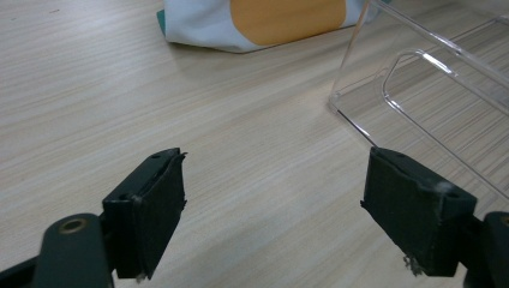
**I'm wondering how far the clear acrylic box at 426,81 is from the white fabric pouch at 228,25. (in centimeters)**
roughly 17.5 centimeters

